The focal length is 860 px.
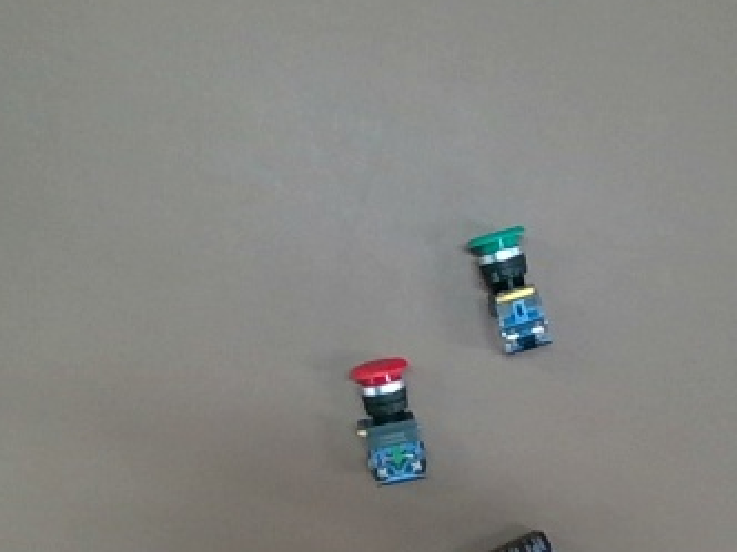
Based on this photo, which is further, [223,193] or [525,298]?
[223,193]

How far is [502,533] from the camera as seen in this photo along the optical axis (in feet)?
1.882

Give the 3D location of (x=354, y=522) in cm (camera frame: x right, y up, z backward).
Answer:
(-1.0, -16.8, -57.4)

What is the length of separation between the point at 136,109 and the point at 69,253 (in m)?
0.105

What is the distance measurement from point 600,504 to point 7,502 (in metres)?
0.405

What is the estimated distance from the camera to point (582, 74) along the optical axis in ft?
1.892

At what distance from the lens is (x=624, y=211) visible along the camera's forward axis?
575 mm

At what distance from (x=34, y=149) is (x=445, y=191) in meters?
0.271

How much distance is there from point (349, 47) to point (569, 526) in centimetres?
35.3

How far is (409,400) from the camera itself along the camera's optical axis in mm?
575

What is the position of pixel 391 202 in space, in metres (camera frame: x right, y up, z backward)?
(0.016, 0.047, -0.577)

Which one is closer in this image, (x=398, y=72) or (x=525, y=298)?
(x=525, y=298)

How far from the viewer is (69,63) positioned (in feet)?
1.901

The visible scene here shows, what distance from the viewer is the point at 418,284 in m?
0.576

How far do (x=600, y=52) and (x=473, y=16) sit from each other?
0.086m

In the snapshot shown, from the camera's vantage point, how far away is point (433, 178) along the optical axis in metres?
0.577

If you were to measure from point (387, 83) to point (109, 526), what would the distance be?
0.352m

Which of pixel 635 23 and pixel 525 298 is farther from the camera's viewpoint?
pixel 635 23

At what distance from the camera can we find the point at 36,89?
0.579 metres

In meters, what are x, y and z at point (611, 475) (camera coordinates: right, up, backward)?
(0.166, -0.137, -0.573)

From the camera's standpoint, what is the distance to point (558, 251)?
576 mm
